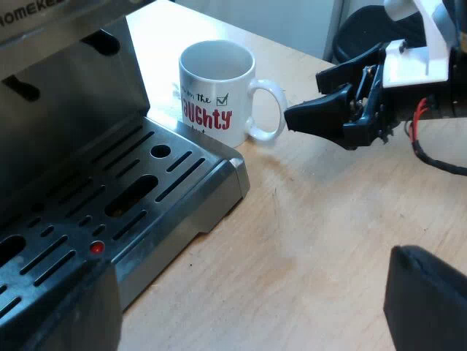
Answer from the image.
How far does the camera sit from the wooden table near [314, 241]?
42.4 centimeters.
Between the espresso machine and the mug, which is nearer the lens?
The espresso machine.
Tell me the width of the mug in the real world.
10.7 centimeters.
